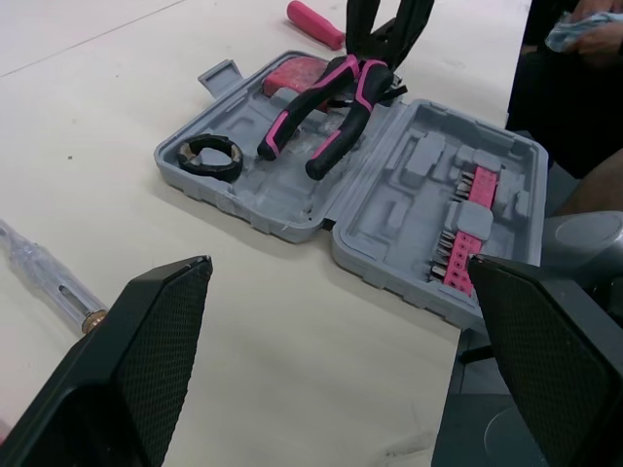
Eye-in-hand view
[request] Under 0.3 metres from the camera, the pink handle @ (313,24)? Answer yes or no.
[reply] No.
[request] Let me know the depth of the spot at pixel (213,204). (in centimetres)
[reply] Maybe 25.0 centimetres.
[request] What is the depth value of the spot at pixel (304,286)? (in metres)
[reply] 0.219 metres, roughly.
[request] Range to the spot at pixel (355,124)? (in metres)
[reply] The spot at pixel (355,124) sits about 0.242 metres away.
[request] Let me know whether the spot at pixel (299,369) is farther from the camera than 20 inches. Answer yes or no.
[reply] No.
